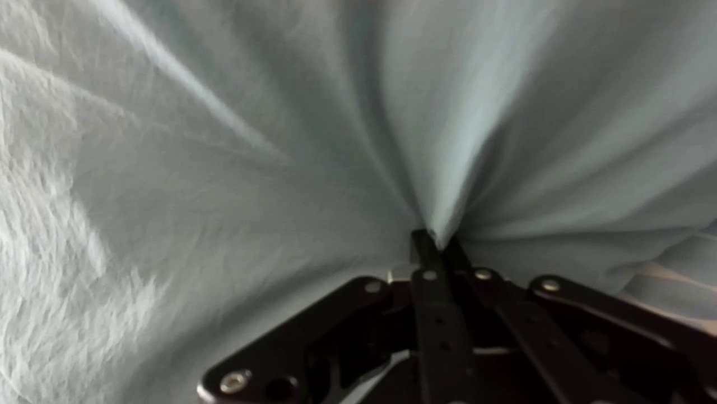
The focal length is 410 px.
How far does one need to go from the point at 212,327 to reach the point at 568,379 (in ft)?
0.459

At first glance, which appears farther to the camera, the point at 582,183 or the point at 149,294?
the point at 149,294

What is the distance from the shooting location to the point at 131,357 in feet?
0.584

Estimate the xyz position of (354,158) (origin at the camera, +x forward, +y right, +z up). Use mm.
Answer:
(163, -3, 18)

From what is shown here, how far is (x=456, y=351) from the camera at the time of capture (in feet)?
0.286

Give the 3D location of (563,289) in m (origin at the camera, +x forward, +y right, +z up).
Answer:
(0.117, 0.058, -0.024)

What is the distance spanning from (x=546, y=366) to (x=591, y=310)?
0.120 ft

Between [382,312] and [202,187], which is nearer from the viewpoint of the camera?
[382,312]

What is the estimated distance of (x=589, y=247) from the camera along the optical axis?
146 millimetres

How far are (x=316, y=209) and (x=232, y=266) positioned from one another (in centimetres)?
4.2

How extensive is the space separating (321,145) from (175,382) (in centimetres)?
12.2

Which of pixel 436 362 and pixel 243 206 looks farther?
pixel 243 206

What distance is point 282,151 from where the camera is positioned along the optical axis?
166 millimetres

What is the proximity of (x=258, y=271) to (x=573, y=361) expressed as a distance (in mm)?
118

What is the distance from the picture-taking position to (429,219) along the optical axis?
15.5 centimetres

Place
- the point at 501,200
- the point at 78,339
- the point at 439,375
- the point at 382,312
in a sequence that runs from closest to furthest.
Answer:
the point at 439,375 → the point at 382,312 → the point at 501,200 → the point at 78,339

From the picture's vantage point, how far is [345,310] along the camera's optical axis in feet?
0.357

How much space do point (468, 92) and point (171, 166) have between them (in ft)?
0.403

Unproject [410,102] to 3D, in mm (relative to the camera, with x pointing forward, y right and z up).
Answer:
(153, 19, 38)

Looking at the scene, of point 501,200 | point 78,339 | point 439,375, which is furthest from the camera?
point 78,339

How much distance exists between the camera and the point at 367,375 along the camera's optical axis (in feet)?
0.390

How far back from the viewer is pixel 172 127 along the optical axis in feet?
0.561

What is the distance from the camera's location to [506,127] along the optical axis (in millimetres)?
136
